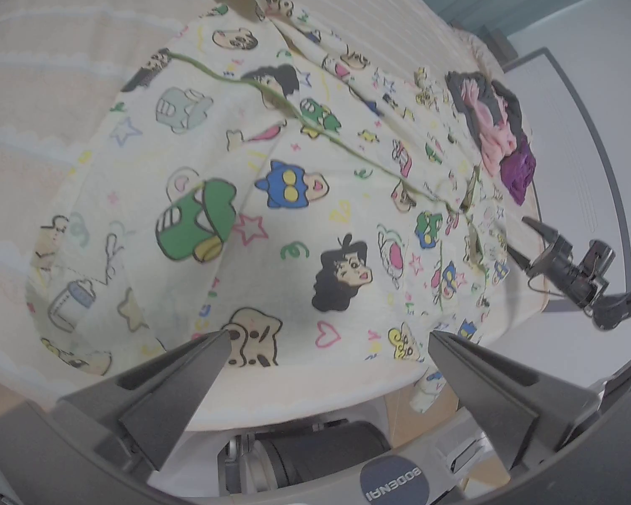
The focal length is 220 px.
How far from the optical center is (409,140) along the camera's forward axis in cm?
23.3

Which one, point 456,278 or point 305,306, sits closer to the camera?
point 305,306

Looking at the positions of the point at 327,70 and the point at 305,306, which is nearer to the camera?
the point at 305,306

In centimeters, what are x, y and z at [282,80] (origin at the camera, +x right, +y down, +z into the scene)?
(-2.9, -13.9, 14.6)

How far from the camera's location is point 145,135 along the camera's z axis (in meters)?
0.112

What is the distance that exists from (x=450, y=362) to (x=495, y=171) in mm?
585

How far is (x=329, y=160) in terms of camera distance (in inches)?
7.02

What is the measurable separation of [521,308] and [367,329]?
648 millimetres

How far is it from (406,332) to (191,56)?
31.4 cm

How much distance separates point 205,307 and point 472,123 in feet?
2.005

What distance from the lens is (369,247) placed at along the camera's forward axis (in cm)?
19.1

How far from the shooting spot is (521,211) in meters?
0.589

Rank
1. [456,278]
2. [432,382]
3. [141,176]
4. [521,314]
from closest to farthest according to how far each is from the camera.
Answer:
[141,176]
[432,382]
[456,278]
[521,314]

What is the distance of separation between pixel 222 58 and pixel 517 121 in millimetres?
736

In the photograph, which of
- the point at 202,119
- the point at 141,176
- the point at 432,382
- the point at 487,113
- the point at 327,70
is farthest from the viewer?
the point at 487,113

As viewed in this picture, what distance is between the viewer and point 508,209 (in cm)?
48.2

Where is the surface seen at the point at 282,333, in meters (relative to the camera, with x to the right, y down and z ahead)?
(-0.023, 0.054, 0.143)

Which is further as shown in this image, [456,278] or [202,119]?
[456,278]

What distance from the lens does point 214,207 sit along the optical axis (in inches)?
5.23

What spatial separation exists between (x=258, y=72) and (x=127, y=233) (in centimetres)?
15.7

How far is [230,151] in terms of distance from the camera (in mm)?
140

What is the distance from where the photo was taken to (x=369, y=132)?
0.208 metres

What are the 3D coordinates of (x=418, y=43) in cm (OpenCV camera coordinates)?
(24.6, -50.1, 35.0)
